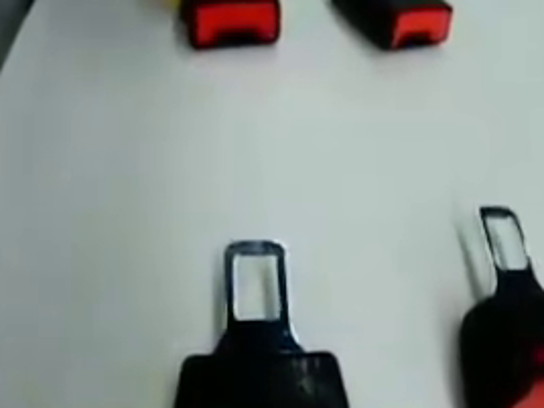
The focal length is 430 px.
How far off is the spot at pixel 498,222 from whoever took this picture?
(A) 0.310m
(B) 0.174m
B
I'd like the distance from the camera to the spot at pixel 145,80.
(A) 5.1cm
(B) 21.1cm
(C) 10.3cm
B
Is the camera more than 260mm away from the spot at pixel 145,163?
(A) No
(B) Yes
A
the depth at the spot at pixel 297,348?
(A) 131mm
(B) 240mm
A
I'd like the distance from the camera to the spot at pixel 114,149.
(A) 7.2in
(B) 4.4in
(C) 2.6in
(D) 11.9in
A
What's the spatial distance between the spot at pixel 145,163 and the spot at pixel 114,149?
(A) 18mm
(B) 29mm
A
